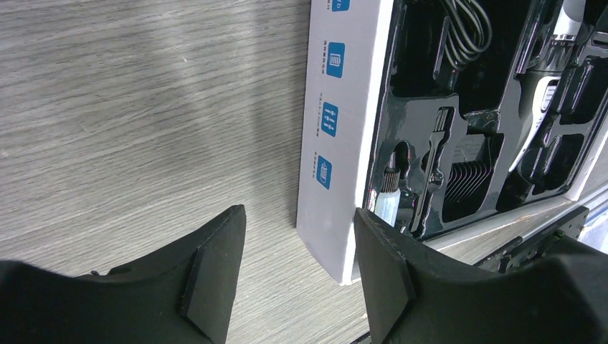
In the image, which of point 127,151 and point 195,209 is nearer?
point 127,151

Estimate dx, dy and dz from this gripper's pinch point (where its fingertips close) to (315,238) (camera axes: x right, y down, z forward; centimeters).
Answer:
(1.0, 2.2, 4.3)

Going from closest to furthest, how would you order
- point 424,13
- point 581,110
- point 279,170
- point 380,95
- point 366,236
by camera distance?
1. point 366,236
2. point 380,95
3. point 424,13
4. point 279,170
5. point 581,110

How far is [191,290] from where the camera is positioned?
0.078 m

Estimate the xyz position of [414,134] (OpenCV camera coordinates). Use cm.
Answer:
(5.9, -2.0, 16.4)

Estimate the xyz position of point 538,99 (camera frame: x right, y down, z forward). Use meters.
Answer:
(0.159, -0.050, 0.209)

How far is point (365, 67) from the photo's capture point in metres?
0.131

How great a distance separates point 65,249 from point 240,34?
0.139 metres

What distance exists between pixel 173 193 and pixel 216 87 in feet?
0.204

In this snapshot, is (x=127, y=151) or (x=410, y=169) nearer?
(x=127, y=151)

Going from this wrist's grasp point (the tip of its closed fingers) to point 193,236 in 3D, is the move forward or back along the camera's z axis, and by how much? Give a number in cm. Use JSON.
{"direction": "back", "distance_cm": 5.0}

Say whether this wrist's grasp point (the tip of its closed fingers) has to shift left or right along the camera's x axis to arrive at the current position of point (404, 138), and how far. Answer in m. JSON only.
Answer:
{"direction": "right", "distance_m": 0.055}

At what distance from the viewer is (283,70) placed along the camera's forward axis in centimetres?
17.1

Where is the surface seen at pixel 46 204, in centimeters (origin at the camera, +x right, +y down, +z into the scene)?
(-12.0, 1.5, 14.3)

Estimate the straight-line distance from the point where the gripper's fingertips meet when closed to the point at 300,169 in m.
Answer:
0.053

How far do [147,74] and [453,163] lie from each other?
179 mm

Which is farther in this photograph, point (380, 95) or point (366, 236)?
point (380, 95)

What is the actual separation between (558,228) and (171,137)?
1.765 feet

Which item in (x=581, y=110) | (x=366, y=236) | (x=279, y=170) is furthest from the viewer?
(x=581, y=110)

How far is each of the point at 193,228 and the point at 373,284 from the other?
0.119 meters

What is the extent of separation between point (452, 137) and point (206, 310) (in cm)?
15.9

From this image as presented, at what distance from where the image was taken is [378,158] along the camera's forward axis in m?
0.156

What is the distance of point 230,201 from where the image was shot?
0.188m

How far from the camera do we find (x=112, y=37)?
0.427ft

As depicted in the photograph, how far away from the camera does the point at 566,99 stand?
0.227 meters

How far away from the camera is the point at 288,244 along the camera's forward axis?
223mm

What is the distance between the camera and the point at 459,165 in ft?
0.654
